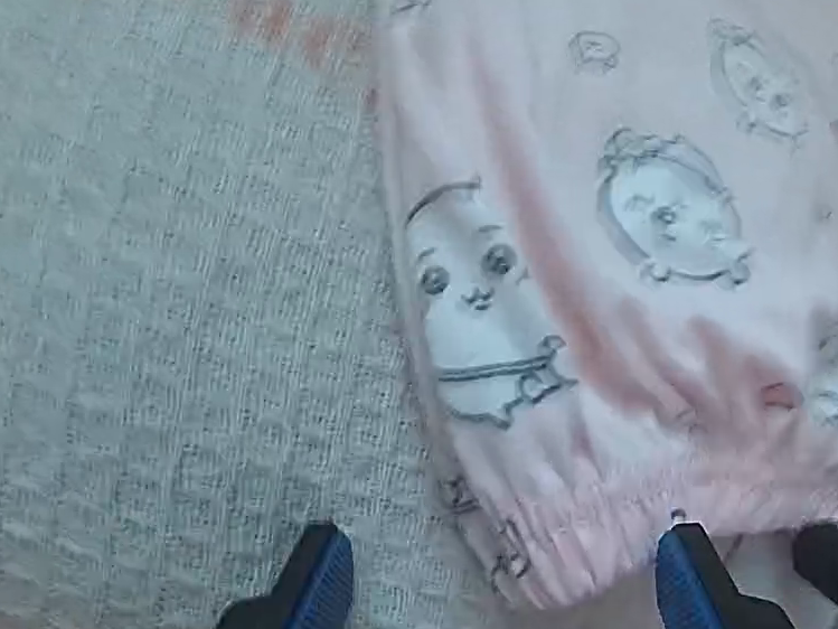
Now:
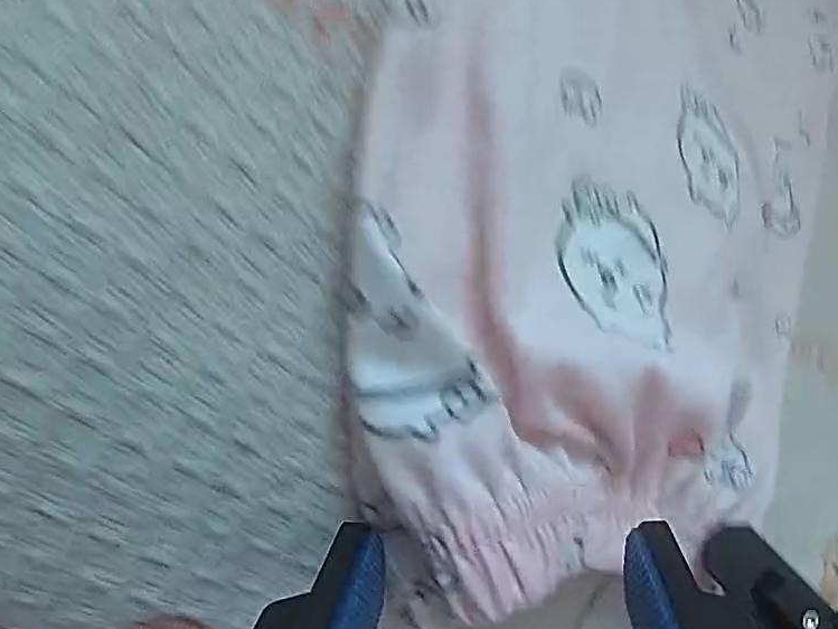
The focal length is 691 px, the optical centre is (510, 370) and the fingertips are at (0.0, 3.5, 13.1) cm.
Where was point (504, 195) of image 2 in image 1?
[528, 159]
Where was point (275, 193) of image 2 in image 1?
[301, 197]
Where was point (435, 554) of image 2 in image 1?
[508, 540]
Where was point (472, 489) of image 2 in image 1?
[542, 473]
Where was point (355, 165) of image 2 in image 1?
[376, 158]
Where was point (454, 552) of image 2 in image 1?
[526, 537]
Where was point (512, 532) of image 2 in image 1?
[583, 515]
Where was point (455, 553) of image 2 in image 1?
[528, 538]
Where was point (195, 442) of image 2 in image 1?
[265, 440]
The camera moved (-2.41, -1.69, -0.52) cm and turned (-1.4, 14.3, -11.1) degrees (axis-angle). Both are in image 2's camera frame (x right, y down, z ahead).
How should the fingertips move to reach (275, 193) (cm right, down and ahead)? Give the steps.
Match in image 1: (301, 197)
Lens distortion: significant, but it mostly cancels in the depth
Without the rotation = (301, 197) rotated by (1.4, -14.3, 11.1) degrees = (137, 99)
Shift in x = 137 − 275 = -138 px
Pixels from centre = 137 − 510 = -373 px
Depth = (focal length × move right − pixels from centre × move ahead) ÷ shift = (691 × (-2.41) − (-373) × (-0.52)) ÷ (-138) = (-1665.31 − 193.96) ÷ (-138) = -1859.27 ÷ (-138) = 13.5 cm
Right of the camera ≈ -4.9 cm
Down from the camera ≈ -3.7 cm
From the fingertips = (right, down, depth) − fingertips = (-4.9, -3.7, 13.5) − (0.0, 3.5, 13.1) = (-4.9, -7.2, 0.4) cm
Would closing now pinch that exact spot? no
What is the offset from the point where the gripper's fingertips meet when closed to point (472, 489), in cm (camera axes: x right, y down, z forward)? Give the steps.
Match in image 1: (542, 473)
Lens distortion: small
Without the rotation = (542, 473) rotated by (1.4, -14.3, 11.1) degrees = (349, 445)
Shift in x = 349 − 472 = -123 px
Pixels from centre = 349 − 510 = -161 px
Depth = (focal length × move right − pixels from centre × move ahead) ÷ shift = (691 × (-2.41) − (-161) × (-0.52)) ÷ (-123) = (-1665.31 − 83.72) ÷ (-123) = -1749.03 ÷ (-123) = 14.2 cm
Right of the camera = (x − centre x) × depth ÷ focal length = (472 − 510) × 14.2 ÷ 691 = -0.8 cm
Down from the camera = (y − centre y) × depth ÷ focal length = (489 − 370) × 14.2 ÷ 691 = 2.4 cm
From the fingertips = (right, down, depth) − fingertips = (-0.8, 2.4, 14.2) − (0.0, 3.5, 13.1) = (-0.8, -1.1, 1.1) cm
Would closing now pinch that exact spot? maybe
